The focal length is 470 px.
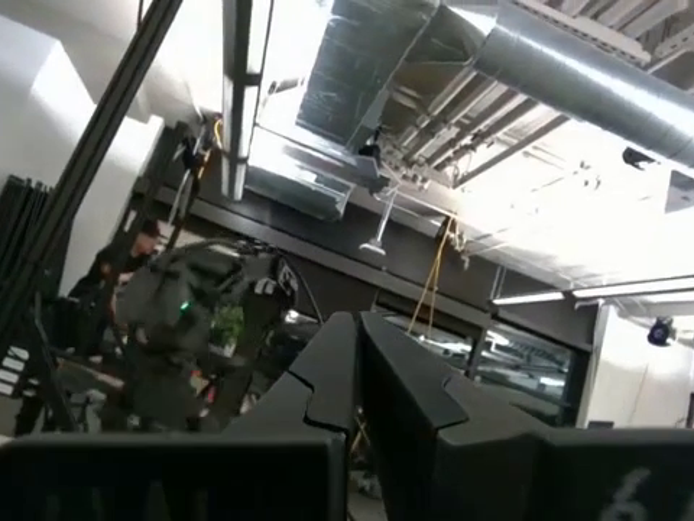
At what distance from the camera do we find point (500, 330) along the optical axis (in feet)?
15.43

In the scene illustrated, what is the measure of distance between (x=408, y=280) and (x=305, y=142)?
1.68 m

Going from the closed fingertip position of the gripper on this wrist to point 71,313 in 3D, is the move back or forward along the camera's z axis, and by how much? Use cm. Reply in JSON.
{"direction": "forward", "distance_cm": 206.9}

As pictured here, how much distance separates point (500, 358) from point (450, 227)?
53.13 inches

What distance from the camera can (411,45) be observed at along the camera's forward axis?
92.95 inches

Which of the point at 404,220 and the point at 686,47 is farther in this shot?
the point at 404,220

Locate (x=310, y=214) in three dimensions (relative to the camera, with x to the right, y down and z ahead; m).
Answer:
(-0.373, -0.454, 4.695)

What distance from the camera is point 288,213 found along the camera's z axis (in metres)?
4.67

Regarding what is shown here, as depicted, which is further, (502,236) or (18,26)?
(502,236)

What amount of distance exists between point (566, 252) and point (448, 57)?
8.927ft

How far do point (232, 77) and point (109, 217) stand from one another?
1.48m

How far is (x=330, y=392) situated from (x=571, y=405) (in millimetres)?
5218

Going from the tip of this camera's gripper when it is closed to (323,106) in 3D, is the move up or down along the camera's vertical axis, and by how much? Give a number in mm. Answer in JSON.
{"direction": "up", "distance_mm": 1089}

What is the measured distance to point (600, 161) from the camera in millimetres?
3289

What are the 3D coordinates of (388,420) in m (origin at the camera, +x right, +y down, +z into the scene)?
(0.007, 0.027, 0.081)

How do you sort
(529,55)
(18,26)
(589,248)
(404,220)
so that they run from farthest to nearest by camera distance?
(404,220) → (589,248) → (18,26) → (529,55)

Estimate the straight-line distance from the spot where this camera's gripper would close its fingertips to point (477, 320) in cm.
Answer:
479.6

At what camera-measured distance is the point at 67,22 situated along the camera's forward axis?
3.44m

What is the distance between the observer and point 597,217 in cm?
384.1

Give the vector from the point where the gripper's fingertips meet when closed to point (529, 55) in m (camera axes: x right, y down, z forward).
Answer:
(0.792, -0.912, 1.979)

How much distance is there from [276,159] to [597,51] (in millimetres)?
2762

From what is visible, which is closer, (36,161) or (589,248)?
(36,161)

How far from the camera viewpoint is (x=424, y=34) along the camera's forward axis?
88.70 inches

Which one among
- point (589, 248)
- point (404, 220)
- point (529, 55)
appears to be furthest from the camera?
point (404, 220)

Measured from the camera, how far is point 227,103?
332.9cm

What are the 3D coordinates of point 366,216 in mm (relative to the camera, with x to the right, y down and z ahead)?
(191, -447, 4802)

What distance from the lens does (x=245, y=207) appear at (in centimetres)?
461.3
